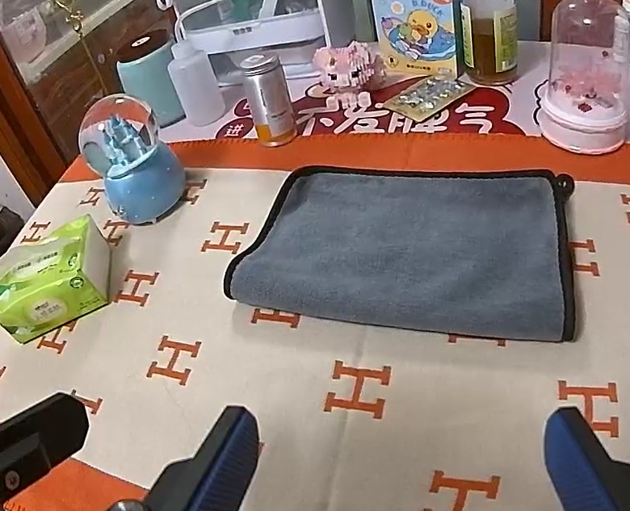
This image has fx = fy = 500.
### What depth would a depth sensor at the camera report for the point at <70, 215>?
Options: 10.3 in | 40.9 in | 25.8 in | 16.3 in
25.8 in

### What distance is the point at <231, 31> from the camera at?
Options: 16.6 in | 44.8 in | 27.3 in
27.3 in

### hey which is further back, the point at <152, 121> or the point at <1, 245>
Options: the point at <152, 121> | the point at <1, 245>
the point at <1, 245>

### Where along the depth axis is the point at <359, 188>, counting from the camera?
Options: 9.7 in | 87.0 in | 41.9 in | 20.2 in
20.2 in

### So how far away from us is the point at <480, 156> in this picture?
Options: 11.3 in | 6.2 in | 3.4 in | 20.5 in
20.5 in

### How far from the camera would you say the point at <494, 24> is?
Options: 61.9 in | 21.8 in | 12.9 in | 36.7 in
21.8 in

